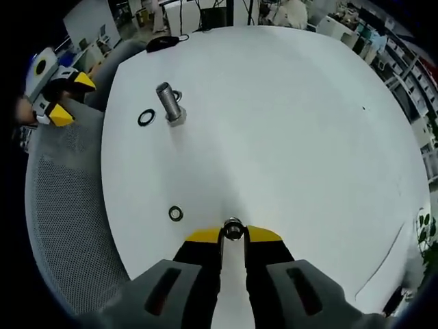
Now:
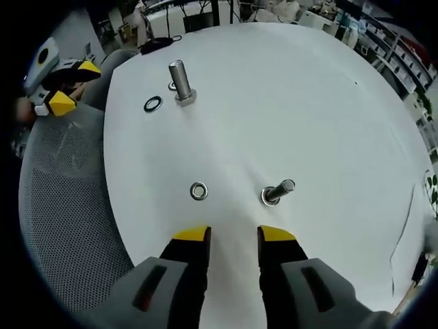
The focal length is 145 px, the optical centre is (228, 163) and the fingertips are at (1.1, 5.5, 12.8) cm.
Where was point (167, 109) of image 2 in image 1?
[158, 126]
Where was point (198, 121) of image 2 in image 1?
[186, 142]
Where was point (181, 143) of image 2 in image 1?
[167, 166]
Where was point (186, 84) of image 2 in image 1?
[175, 106]
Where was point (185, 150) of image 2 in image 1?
[169, 173]
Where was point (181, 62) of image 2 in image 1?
[169, 86]
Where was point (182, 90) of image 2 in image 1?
[171, 111]
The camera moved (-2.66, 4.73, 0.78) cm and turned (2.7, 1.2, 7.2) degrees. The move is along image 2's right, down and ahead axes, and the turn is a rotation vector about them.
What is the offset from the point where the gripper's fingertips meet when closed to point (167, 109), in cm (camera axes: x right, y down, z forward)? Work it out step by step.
In image 1: (158, 126)
Lens distortion: too large to triangulate
Estimated depth ≈ 19.4 cm
Right of the camera ≈ -9.2 cm
Down from the camera ≈ -8.2 cm
From the fingertips = (right, down, depth) − fingertips = (-9.2, -8.2, 19.4) − (1.1, 5.5, 12.8) = (-10.3, -13.7, 6.6) cm
Between the fingers? no
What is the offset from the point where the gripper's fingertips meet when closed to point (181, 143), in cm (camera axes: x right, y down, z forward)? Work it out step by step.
In image 1: (167, 166)
Lens distortion: small
Without the rotation = (167, 166) rotated by (-2.7, -1.2, -7.2) degrees = (164, 181)
Parallax in y = 181 − 143 = 38 px
Pixels from centre = 181 − 163 = 18 px
Depth = (focal length × move down − pixels from centre × move ahead) ÷ parallax = (145 × 4.73 − 18 × 0.78) ÷ 38 = (685.85 − 14.04) ÷ 38 = 671.81 ÷ 38 = 17.7 cm
Right of the camera ≈ -5.9 cm
Down from the camera ≈ -2.5 cm
From the fingertips = (right, down, depth) − fingertips = (-5.9, -2.5, 17.7) − (1.1, 5.5, 12.8) = (-7.0, -8.0, 4.9) cm
Between the fingers? no
